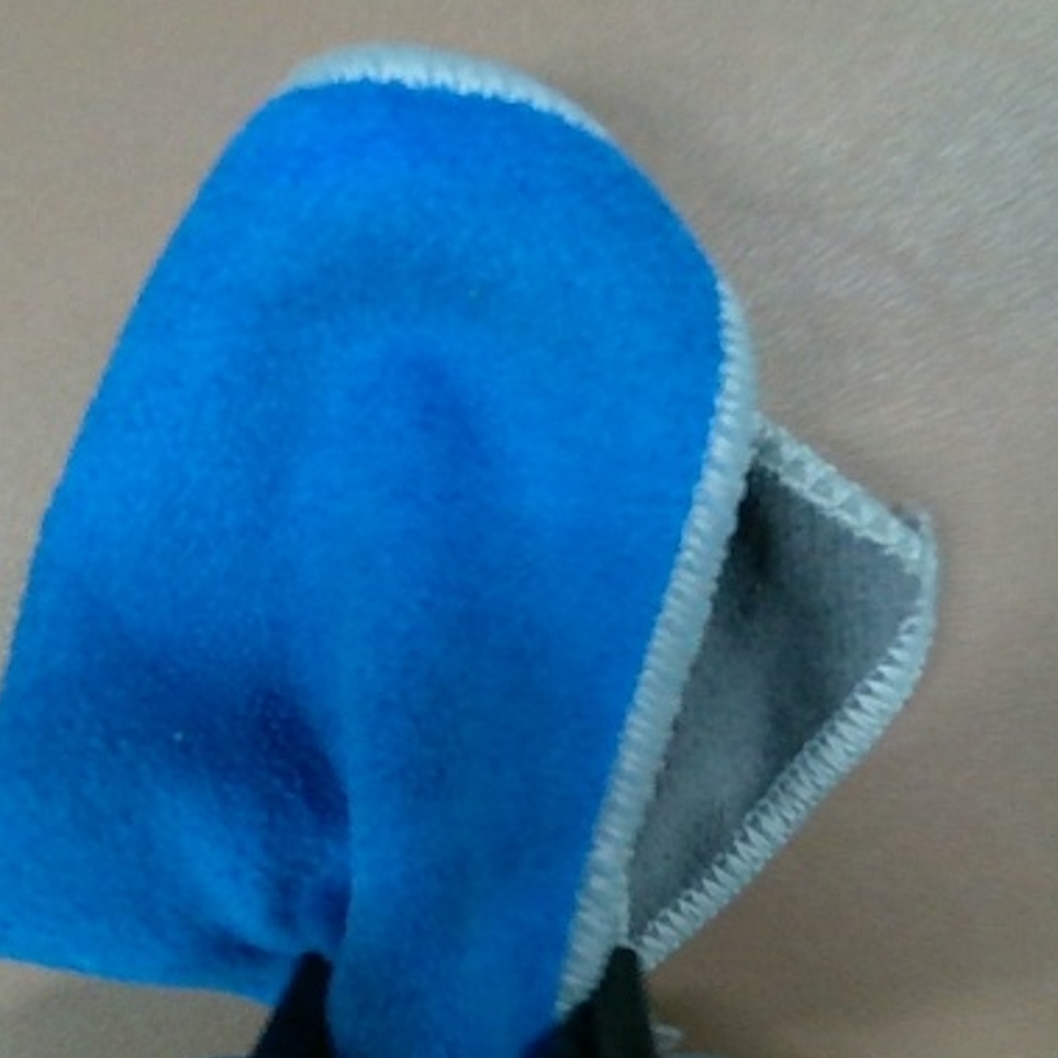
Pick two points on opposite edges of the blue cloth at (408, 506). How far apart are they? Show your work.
Physical size: about 12.5 cm
Endpoints: (267, 1000), (530, 82)
Size in pixels = sqrt((530 - 267)^2 + (1000 - 82)^2) = 955 px
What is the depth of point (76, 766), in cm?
14.3
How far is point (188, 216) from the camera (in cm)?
13.8
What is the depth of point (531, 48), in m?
0.147
